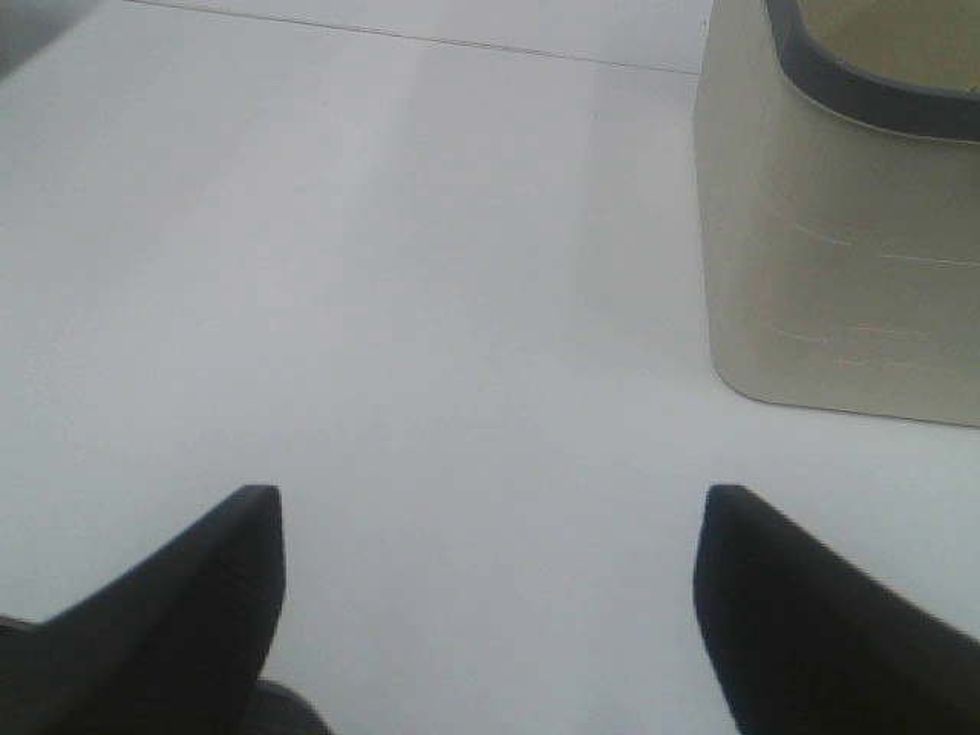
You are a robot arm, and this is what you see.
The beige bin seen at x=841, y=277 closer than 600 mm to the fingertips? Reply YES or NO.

YES

